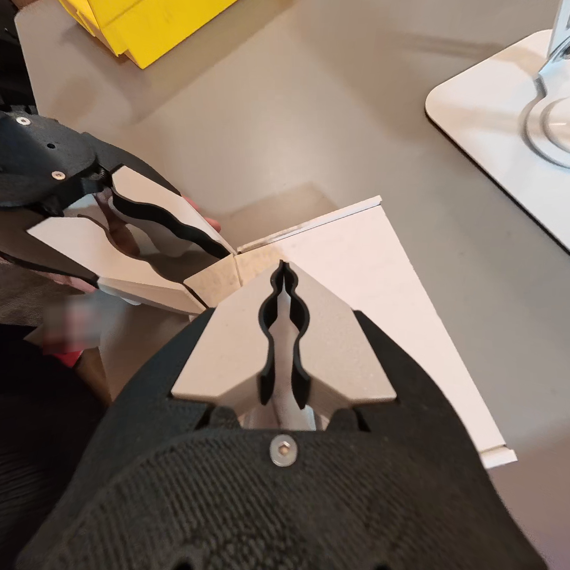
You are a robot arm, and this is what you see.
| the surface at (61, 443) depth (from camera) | 22.6 cm. |
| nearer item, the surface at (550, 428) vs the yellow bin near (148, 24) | The surface at (550, 428). |
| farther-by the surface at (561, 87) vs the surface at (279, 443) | 16.4 cm. |
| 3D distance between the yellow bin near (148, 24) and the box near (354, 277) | 38.3 cm. |
